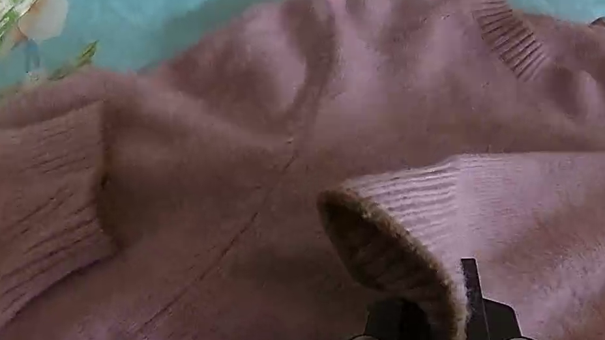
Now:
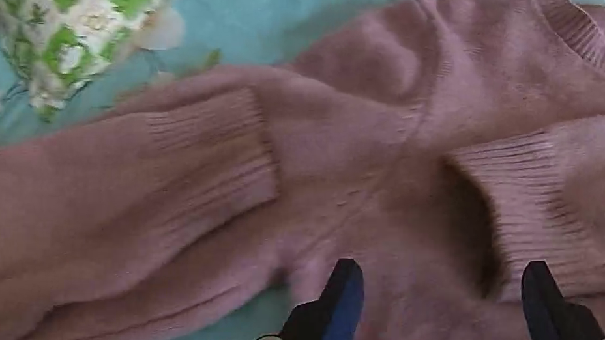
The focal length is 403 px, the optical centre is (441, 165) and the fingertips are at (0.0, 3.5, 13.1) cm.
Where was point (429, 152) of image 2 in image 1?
[301, 195]
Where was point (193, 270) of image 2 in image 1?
[37, 336]
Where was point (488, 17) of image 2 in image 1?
[408, 20]
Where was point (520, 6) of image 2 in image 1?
[449, 9]
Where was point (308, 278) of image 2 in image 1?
out of view
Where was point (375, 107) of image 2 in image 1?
[242, 133]
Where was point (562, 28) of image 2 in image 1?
[497, 39]
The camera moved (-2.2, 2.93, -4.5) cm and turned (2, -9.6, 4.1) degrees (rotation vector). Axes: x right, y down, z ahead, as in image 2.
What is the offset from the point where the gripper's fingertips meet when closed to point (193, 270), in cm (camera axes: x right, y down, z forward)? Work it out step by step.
Match in image 1: (37, 336)
Lens distortion: too large to triangulate
Estimated depth ≈ 14.2 cm
Right of the camera ≈ -10.4 cm
Down from the camera ≈ 4.4 cm
From the fingertips = (right, down, depth) - fingertips = (-10.4, 4.4, 14.2) - (0.0, 3.5, 13.1) = (-10.4, 0.9, 1.1) cm
If I closed now, would that point be between the fingertips? no
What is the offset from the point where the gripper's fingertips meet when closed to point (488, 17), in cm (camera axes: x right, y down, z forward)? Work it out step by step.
Match in image 1: (408, 20)
Lens distortion: too large to triangulate
Estimated depth ≈ 28.2 cm
Right of the camera ≈ 3.5 cm
Down from the camera ≈ -11.0 cm
From the fingertips = (right, down, depth) - fingertips = (3.5, -11.0, 28.2) - (0.0, 3.5, 13.1) = (3.5, -14.5, 15.1) cm
If I closed now, would that point be between the fingertips? no
